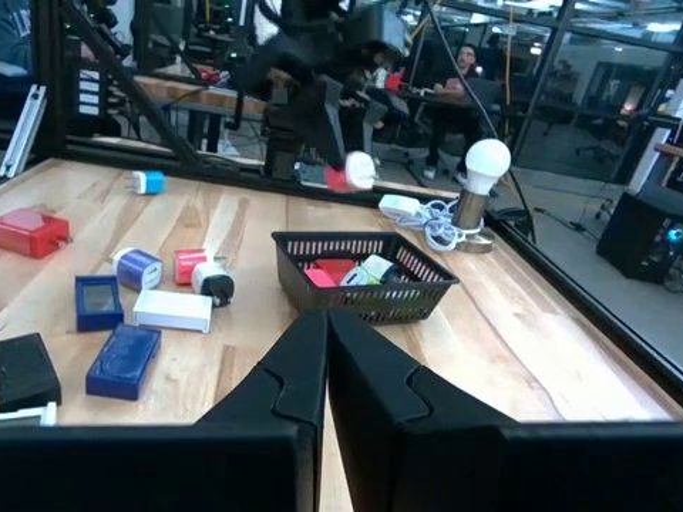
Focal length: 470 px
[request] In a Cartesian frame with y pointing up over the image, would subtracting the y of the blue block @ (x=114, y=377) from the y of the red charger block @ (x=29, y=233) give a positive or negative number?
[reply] positive
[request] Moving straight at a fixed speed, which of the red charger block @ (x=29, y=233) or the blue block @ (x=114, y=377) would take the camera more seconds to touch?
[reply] the red charger block
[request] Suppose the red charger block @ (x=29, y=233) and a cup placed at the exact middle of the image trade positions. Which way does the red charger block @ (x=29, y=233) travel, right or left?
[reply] right
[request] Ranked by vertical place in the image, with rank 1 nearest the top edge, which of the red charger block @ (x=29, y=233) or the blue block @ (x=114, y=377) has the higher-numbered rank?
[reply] the blue block
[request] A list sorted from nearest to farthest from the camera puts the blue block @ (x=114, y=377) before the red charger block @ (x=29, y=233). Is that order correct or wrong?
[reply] correct
